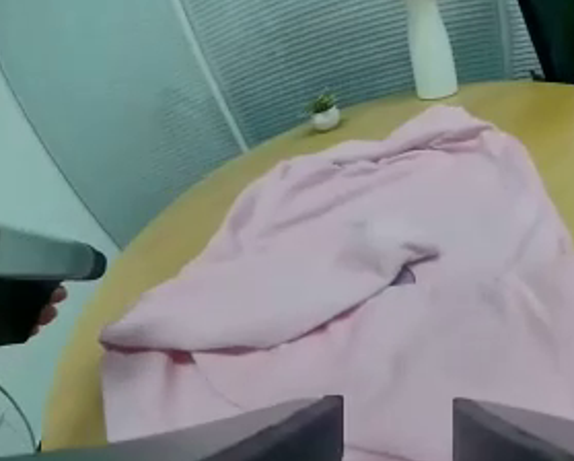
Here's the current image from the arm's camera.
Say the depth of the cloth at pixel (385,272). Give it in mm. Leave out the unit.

240

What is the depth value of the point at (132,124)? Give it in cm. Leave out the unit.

134.6

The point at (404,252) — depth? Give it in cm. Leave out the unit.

24.9

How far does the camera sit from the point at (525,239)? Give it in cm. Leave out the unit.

19.0

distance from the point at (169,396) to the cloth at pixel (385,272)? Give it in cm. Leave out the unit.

20.2

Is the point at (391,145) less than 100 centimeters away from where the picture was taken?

yes

